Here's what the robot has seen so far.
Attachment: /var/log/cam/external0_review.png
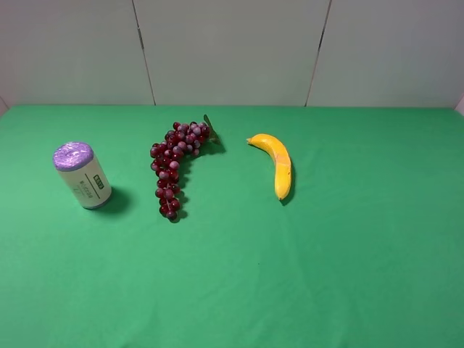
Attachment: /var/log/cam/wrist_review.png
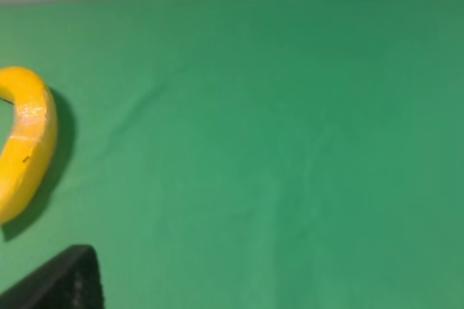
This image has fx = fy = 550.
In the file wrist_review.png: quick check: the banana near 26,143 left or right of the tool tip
Left, I think.
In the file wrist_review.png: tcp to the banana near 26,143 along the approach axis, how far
Roughly 318 millimeters.
